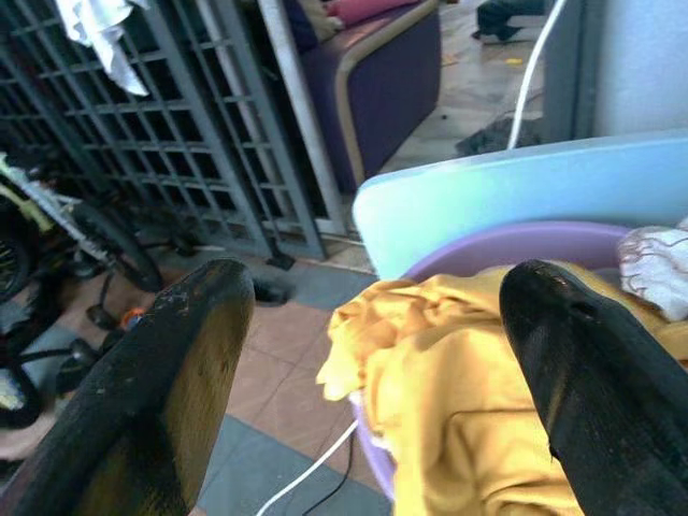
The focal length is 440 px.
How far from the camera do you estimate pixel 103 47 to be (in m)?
1.063

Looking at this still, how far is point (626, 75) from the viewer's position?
0.696 metres

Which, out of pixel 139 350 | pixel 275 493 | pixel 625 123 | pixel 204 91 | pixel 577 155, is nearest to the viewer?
pixel 139 350

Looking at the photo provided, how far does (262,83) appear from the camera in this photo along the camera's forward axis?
1.007 m

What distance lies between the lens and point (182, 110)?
117.4 centimetres

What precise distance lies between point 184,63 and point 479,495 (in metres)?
1.097

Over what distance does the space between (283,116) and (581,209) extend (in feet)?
2.976

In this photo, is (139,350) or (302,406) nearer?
(139,350)

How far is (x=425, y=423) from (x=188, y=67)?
1061 millimetres

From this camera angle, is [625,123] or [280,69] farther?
[280,69]

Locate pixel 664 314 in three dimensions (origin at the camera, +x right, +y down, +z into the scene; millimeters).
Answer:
(196, 36, 261)

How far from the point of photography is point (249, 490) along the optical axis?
34.90 inches

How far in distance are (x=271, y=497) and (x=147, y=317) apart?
936 millimetres

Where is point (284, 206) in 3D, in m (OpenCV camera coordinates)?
(-0.186, -0.148, 1.287)

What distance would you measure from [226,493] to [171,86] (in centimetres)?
101.9

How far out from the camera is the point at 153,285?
134.2 cm

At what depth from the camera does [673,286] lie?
0.264 metres

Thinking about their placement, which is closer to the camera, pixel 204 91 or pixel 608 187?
pixel 608 187

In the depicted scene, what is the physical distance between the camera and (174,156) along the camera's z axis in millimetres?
1327

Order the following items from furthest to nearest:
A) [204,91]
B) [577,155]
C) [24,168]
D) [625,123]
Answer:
[24,168] → [204,91] → [625,123] → [577,155]

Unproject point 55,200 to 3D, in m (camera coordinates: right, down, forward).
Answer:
(-0.917, -0.177, 1.345)

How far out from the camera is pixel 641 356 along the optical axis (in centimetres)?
6.5

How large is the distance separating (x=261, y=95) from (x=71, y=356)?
3.076 feet
